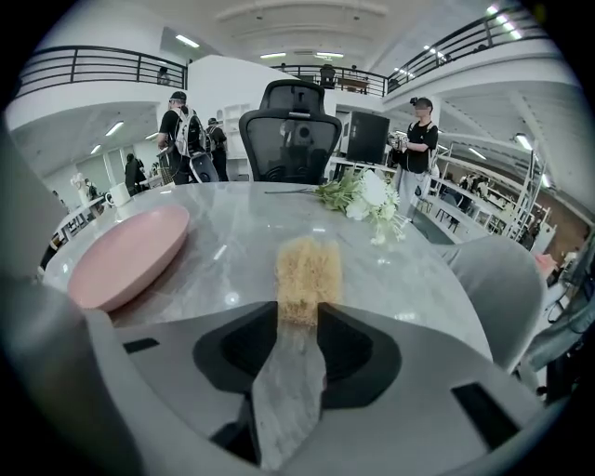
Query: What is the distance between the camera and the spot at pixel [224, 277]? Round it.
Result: 14 cm
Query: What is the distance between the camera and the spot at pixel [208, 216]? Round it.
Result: 26 cm
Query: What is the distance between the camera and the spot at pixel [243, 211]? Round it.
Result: 28 cm
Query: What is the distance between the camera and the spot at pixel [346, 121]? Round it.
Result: 115 cm
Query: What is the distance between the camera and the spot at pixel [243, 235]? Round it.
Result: 21 cm
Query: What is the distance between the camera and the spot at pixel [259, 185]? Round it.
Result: 45 cm
